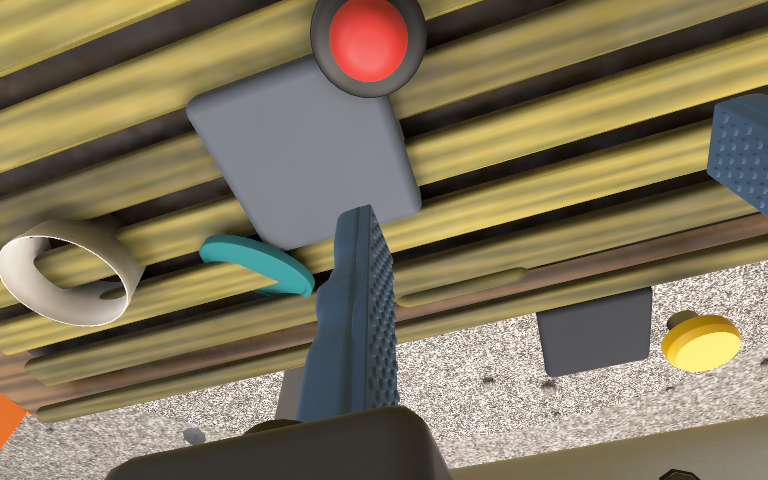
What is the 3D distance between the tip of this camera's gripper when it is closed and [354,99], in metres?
0.180

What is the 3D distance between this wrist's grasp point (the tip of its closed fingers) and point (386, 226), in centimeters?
23.4

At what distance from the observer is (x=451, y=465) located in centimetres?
220.5

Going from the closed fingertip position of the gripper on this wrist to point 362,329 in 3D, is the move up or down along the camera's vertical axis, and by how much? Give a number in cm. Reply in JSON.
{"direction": "down", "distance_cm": 2.2}

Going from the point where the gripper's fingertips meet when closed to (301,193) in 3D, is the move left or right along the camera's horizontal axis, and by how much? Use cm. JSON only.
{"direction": "left", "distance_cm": 6.4}

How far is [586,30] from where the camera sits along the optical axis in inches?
11.13

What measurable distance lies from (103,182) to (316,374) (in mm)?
344

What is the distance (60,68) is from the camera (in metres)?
0.315

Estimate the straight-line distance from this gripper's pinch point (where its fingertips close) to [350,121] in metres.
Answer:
0.182

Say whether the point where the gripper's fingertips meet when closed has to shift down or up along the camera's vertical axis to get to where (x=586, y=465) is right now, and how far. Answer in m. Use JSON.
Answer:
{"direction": "down", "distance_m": 0.028}

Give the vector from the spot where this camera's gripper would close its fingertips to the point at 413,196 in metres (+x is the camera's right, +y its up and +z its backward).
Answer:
(0.023, 0.031, -0.200)

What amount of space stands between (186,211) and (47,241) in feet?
0.512

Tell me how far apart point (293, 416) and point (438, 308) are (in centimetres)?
54.7

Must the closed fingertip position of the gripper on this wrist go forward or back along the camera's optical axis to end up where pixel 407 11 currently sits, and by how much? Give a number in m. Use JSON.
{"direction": "forward", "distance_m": 0.114}

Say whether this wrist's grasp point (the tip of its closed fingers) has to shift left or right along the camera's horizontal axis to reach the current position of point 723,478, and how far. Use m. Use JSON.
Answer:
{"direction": "right", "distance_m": 0.033}

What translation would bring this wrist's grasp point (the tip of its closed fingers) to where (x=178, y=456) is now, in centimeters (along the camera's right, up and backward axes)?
(-1.8, -2.3, 9.8)

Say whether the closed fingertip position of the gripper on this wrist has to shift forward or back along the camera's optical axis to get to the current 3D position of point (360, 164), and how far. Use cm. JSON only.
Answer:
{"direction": "forward", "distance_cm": 18.1}

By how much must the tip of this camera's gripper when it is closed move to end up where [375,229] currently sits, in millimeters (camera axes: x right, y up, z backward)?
(-2, 0, 12)

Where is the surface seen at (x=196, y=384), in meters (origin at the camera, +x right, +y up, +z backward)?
(-0.212, -0.164, -0.483)

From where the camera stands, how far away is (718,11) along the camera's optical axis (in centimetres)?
27.7
